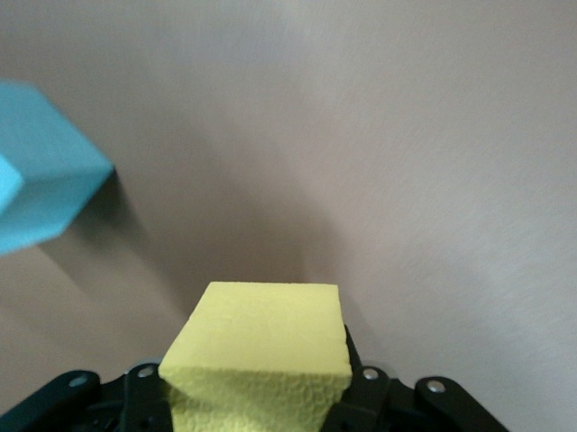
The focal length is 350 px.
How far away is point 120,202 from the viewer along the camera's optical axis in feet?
0.656

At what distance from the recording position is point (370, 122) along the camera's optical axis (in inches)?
6.77

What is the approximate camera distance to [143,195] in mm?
197

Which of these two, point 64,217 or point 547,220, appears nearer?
point 547,220

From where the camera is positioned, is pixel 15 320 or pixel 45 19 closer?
pixel 45 19

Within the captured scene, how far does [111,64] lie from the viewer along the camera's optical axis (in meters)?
0.183

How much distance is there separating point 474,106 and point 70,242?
235mm

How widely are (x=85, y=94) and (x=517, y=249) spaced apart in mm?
242

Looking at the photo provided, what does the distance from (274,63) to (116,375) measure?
0.217 meters

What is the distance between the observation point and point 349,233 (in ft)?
0.609

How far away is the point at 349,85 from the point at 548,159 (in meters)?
0.101

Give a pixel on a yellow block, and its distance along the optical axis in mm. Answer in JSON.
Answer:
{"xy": [258, 347], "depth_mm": 115}

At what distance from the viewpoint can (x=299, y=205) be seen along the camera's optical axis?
0.610 feet

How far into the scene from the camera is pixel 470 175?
0.171m

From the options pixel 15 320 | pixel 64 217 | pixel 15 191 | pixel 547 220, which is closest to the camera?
pixel 15 191

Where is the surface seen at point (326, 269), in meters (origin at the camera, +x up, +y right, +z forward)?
(-0.027, 0.019, 0.192)

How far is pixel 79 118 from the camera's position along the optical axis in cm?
19.3

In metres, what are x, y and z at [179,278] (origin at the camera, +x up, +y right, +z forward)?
(-0.035, -0.066, 0.206)
